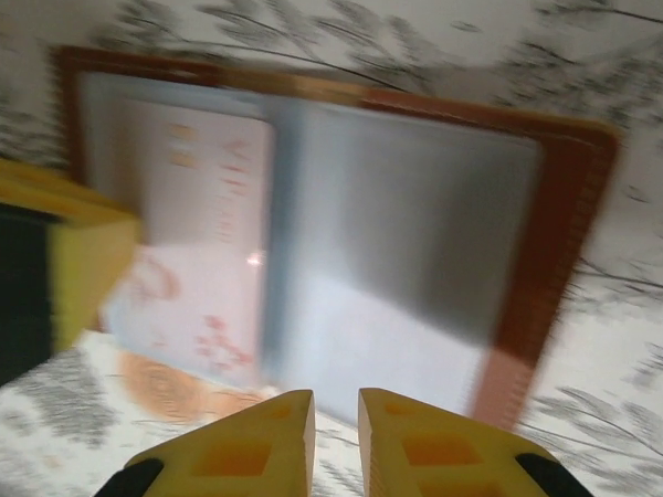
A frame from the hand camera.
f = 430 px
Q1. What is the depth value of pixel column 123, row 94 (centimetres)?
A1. roughly 12.8 cm

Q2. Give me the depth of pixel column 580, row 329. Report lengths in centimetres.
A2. roughly 12.1 cm

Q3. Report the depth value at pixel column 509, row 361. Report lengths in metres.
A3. roughly 0.129 m

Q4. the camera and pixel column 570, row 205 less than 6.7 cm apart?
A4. no

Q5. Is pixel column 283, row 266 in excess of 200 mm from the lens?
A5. no

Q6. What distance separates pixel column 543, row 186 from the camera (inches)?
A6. roughly 4.2 in

